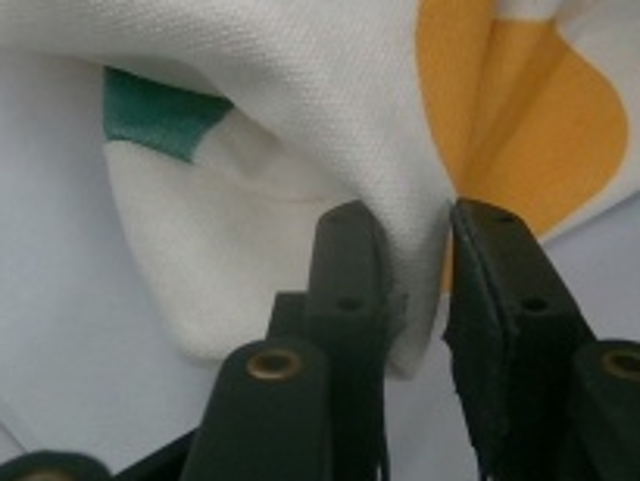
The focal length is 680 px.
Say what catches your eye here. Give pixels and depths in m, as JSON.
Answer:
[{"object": "bag", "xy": [282, 29], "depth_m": 0.107}]

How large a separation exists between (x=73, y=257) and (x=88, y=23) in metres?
0.067

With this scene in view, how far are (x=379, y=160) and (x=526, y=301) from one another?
0.040m

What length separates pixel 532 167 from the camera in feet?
0.550

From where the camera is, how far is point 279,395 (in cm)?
6.7

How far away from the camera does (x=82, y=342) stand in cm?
16.0

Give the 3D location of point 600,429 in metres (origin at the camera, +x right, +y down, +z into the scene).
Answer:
(0.026, 0.018, 0.063)

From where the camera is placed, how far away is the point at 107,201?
6.71 inches

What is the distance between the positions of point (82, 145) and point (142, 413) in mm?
69

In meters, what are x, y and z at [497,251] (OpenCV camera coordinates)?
(0.024, 0.001, 0.090)

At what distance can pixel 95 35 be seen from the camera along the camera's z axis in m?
0.120

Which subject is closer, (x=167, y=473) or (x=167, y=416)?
(x=167, y=473)

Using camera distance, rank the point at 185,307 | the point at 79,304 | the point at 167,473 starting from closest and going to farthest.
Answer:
the point at 167,473 → the point at 185,307 → the point at 79,304

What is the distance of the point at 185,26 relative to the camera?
10.8 centimetres

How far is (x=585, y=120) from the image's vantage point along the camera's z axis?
6.77 inches

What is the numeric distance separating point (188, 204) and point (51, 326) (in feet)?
0.148

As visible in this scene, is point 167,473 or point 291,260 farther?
point 291,260

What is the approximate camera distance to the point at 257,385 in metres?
0.069
